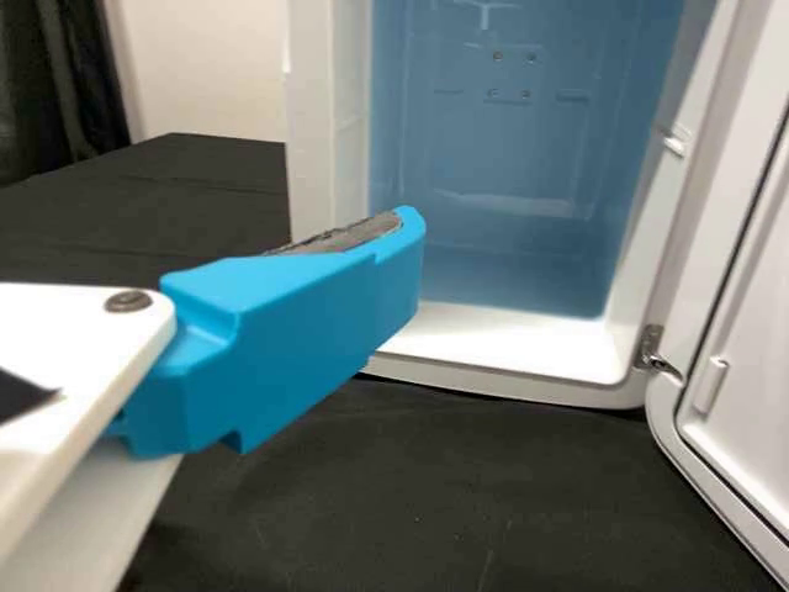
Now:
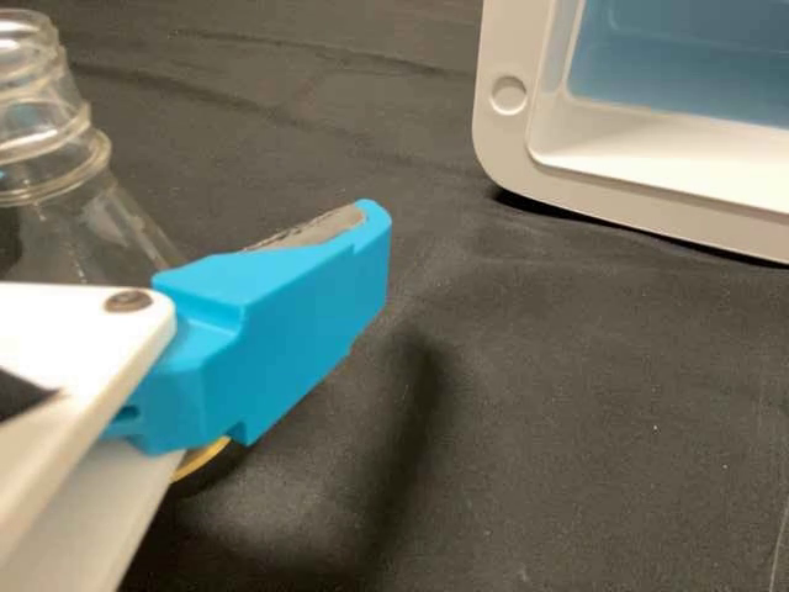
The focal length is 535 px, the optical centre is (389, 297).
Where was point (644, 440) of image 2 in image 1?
[409, 531]
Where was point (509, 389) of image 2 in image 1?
[326, 511]
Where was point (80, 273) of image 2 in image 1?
hidden
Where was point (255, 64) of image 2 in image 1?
[138, 274]
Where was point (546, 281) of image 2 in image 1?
[356, 429]
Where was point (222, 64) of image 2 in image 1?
[109, 276]
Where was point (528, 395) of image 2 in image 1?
[338, 513]
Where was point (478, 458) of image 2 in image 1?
[302, 562]
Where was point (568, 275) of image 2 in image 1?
[371, 422]
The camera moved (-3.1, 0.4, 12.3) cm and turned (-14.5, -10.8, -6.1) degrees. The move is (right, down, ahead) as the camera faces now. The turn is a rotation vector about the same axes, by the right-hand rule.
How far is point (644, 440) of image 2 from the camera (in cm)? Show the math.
Same point in image 1: (409, 531)
Lens distortion: small
Corrected for the turn = (409, 531) rotated by (14.5, 10.8, 6.1) degrees = (490, 392)
Disparity in x = 490 - 644 = -154 px
Pixels from centre = 490 - 389 = 101 px
Depth = (focal length * move right - pixels from centre * move ahead) / disparity = (535 * (-3.1) - 101 * 12.3) / (-154) = (-1658.5 - 1242.3) / (-154) = -2900.8 / (-154) = 18.8 cm
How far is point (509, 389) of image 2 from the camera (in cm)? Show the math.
Same point in image 1: (326, 511)
Lens distortion: small
Corrected for the turn = (326, 511) rotated by (14.5, 10.8, 6.1) degrees = (414, 362)
Disparity in x = 414 - 509 = -95 px
Pixels from centre = 414 - 389 = 25 px
Depth = (focal length * move right - pixels from centre * move ahead) / disparity = (535 * (-3.1) - 25 * 12.3) / (-95) = (-1658.5 - 307.5) / (-95) = -1966 / (-95) = 20.7 cm
